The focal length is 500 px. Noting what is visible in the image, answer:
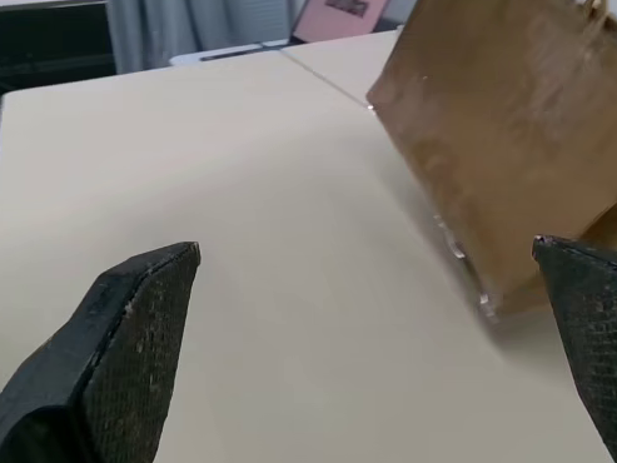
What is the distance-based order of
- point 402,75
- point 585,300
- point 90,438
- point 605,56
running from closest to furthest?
point 90,438, point 585,300, point 605,56, point 402,75

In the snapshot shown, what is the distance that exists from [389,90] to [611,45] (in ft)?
0.513

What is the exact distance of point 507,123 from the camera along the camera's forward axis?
26.0cm

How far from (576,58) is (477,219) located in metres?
0.093

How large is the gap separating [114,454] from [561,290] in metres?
0.081

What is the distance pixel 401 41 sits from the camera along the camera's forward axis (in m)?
0.341

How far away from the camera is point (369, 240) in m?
0.338

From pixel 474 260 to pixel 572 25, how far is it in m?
0.126

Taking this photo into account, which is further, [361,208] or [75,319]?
[361,208]

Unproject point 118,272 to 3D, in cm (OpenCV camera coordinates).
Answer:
(-3.0, 0.6, 7.9)

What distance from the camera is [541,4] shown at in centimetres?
24.5

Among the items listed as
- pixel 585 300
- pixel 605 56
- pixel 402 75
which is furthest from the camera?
pixel 402 75

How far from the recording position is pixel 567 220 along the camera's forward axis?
222 mm

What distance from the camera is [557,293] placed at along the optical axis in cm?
9.5

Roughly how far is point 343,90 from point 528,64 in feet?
1.099

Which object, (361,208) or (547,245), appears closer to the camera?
(547,245)

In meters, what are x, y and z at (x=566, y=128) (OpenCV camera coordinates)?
(0.122, -0.049, 0.228)

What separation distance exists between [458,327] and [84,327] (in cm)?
23.7

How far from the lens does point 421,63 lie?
0.321 metres

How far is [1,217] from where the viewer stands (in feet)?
1.306

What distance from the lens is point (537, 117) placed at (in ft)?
0.796

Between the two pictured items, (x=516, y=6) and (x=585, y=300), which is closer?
(x=585, y=300)

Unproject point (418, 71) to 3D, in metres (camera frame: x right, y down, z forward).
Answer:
(0.073, -0.106, 0.323)
